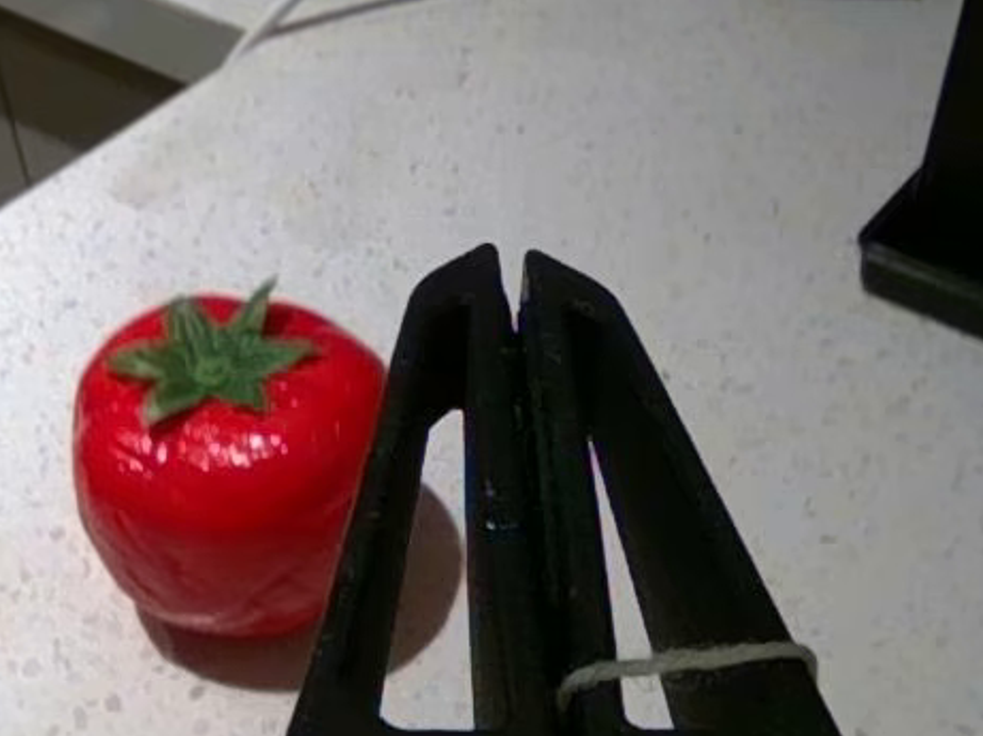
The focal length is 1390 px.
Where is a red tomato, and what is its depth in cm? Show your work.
Pixel: (233, 385)
Opposite edges: (166, 624), (257, 293)
Size in the image = sqrt((257 - 166)^2 + (624 - 293)^2) = 343 px
Physical size ≈ 7.5 cm
Depth = focal length * physical size / size in the image = 1390 * 7.5 / 343 = 30.4 cm
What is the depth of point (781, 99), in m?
0.476
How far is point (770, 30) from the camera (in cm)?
50.7
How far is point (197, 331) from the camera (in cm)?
30.4
